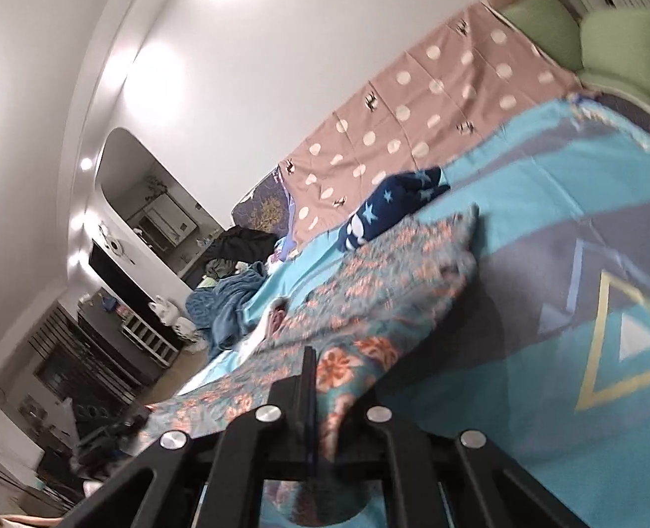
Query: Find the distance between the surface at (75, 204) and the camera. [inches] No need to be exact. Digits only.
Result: 100
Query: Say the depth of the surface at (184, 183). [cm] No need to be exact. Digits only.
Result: 219
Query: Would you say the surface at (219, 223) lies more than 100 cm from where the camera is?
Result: Yes.
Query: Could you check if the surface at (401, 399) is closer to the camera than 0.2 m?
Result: No.
